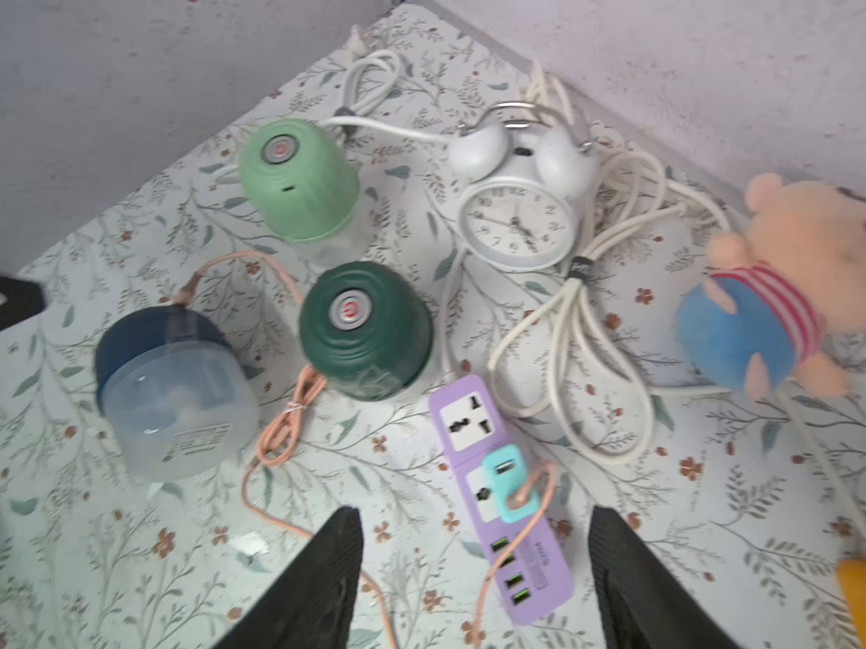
With a dark bar growing down from the image's top, would the light green grinder at (299, 176) stay uncovered longer than the purple power strip?

no

If the arm carries something sideways from the light green grinder at (299, 176) to the purple power strip, which direction does it move across the picture, left or right?

right

Which direction, left or right, in the image should the purple power strip be carried to place it onto the light green grinder at (299, 176)?

left

